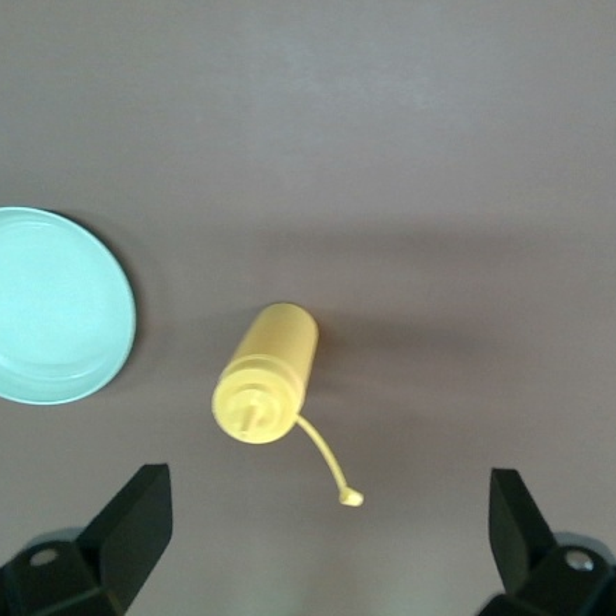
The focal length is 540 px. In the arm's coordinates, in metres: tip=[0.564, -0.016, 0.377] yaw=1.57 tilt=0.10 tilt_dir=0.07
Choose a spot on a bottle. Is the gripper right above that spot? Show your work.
Bottle: pixel (266, 371)
Spot straight below the gripper: (354, 259)
Offset right in the picture: about -0.061 m
Offset up in the picture: about -0.053 m
Picture right, in the arm's axes = (cos(yaw), sin(yaw)) = (cos(1.57), sin(1.57)) = (0.001, 1.000)
Picture up, in the arm's axes = (-sin(yaw), cos(yaw)) = (-1.000, 0.001)
Move = offset right * picture right + offset up * picture up = -0.061 * (0.001, 1.000) + (-0.053) * (-1.000, 0.001) = (0.053, -0.061) m
Target = tip + move = (0.564, -0.016) + (0.053, -0.061) = (0.617, -0.077) m
Length of the move = sqrt(0.053^2 + (-0.061)^2) = 0.081 m
Lined up (within 0.02 m)? 0.081 >= 0.02, so no
